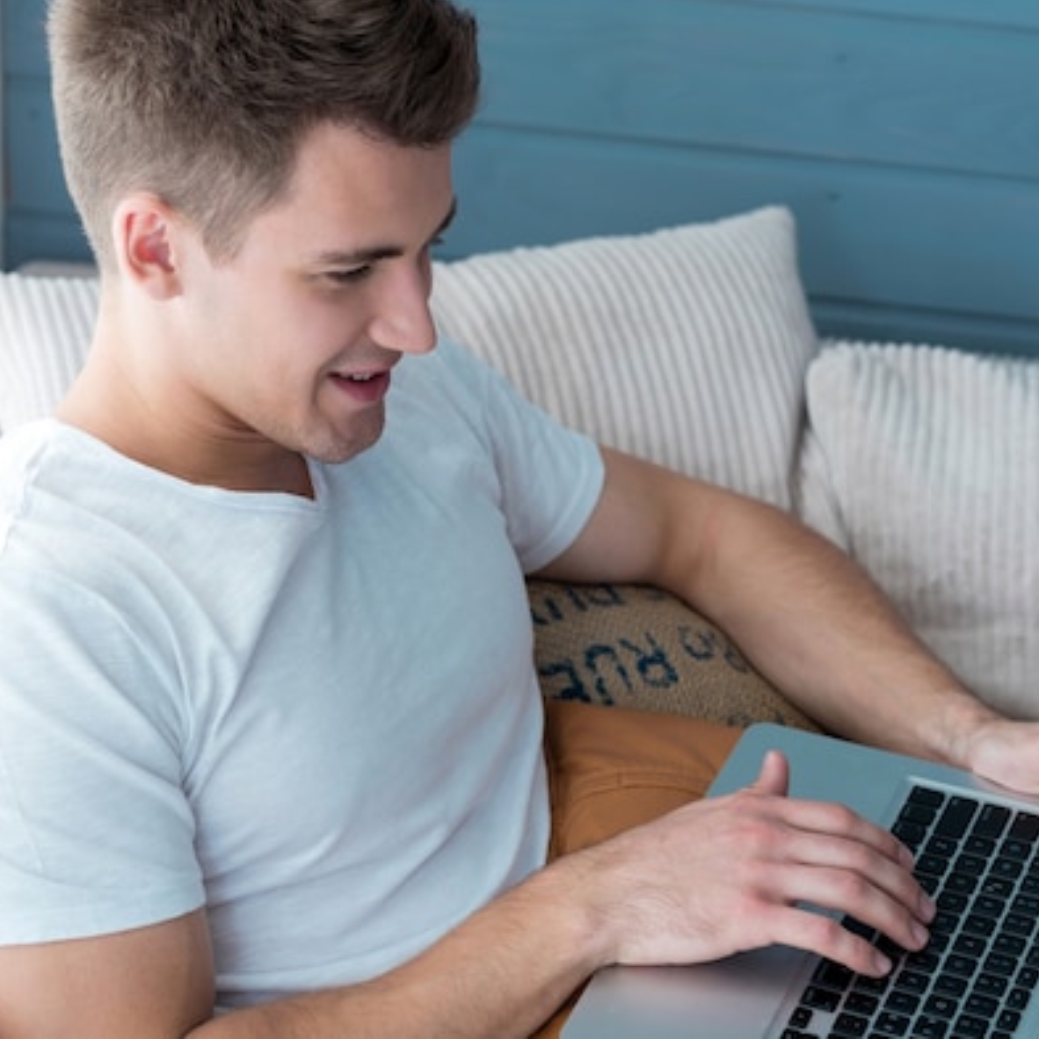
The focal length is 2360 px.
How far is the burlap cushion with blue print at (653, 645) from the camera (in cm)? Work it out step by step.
Edges: (541, 686), (816, 726)
Real size ≈ 20.1 cm
Size in the image = √((816 - 541)² + (726 - 686)²) = 278 px
Distance = focal length × real size / size in the image = 2360 × 20.1 / 278 = 170.6 cm
